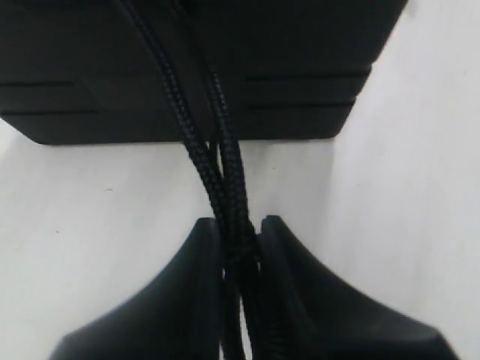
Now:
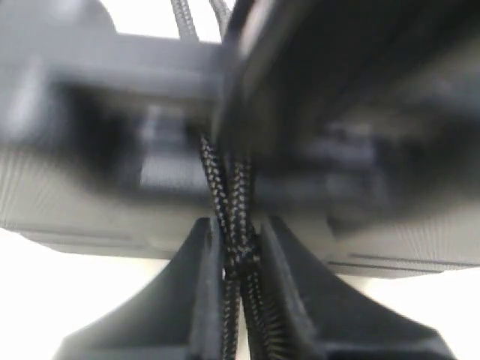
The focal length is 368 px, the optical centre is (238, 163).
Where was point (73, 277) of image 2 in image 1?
[57, 192]
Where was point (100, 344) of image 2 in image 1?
on the gripper
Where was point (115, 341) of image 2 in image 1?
on the gripper
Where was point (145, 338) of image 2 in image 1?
on the gripper
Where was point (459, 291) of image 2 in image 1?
[381, 123]
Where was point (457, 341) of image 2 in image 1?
[381, 163]
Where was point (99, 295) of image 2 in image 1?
[83, 200]
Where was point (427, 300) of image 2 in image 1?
[353, 137]
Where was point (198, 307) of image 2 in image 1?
on the gripper
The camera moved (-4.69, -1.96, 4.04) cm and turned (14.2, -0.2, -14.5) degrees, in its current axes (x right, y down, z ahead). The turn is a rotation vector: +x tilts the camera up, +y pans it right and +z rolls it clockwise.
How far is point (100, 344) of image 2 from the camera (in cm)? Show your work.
Same point in image 1: it moves with the camera, so can't triangulate
Depth by eye: about 5.3 cm
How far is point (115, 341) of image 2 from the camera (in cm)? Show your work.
Same point in image 1: it moves with the camera, so can't triangulate
Depth by eye: about 5.4 cm
